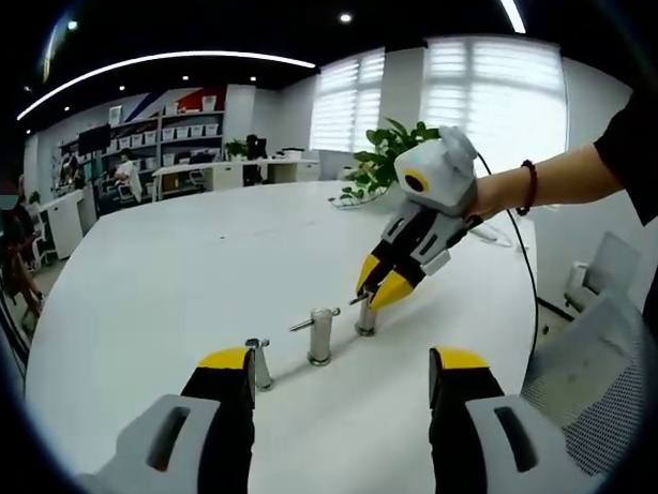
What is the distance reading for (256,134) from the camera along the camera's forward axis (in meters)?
4.954

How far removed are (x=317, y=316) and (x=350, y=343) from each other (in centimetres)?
8.0

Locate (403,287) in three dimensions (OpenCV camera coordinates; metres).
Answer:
(0.074, 0.040, 0.215)

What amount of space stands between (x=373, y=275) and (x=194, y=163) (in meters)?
3.775

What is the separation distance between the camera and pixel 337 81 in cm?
337.0

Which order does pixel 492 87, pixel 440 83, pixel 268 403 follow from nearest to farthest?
pixel 268 403 < pixel 492 87 < pixel 440 83

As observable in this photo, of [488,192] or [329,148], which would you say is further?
[329,148]

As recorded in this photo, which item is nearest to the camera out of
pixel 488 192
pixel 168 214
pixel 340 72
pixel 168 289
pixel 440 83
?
pixel 488 192

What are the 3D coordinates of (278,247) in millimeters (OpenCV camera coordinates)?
(-105, 0, 461)

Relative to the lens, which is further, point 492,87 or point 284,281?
point 492,87

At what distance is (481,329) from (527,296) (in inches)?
8.41

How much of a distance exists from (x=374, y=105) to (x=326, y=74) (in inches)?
64.67

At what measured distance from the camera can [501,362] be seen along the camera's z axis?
7.84 inches

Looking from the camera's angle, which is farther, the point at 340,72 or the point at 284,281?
the point at 340,72

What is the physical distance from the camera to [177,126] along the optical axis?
3638 millimetres

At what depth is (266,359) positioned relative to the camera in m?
0.212

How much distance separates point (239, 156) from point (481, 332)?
3.590 meters

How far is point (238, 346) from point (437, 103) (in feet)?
9.600

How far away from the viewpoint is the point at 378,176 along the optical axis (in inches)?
31.25

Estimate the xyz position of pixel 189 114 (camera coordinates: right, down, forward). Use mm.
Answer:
(-3102, -2925, 3660)

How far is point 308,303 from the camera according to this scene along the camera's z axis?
30.5 cm

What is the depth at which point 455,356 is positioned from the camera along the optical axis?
0.275ft

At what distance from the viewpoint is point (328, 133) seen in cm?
380.2
